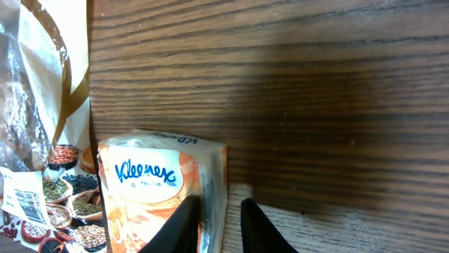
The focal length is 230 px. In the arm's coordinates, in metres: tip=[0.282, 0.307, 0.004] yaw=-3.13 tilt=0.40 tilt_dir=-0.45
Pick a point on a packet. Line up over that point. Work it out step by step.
Packet: at (161, 166)
Spot straight below the gripper: (221, 209)
Error right in the picture: about -0.019 m
Error up in the picture: about 0.022 m
Picture right, in the arm's axes = (cos(yaw), sin(yaw)) = (cos(-3.13), sin(-3.13)) = (-1.000, -0.012)
Picture up, in the arm's axes = (-sin(yaw), cos(yaw)) = (0.012, -1.000)
Move = error right * picture right + error up * picture up = -0.019 * (-1.000, -0.012) + 0.022 * (0.012, -1.000) = (0.019, -0.022) m
New position = tip + move = (0.282, 0.307) + (0.019, -0.022) = (0.301, 0.285) m
Length of the move = sqrt(0.019^2 + (-0.022)^2) = 0.029 m
Lined up to begin with (within 0.02 m)? 0.029 >= 0.02, so no
